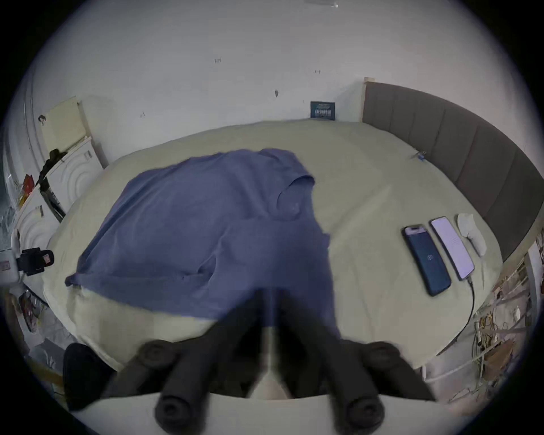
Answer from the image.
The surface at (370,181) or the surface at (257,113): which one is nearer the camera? surface at (370,181)
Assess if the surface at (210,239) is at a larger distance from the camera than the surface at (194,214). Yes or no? no
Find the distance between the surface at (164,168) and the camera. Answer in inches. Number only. 18.6
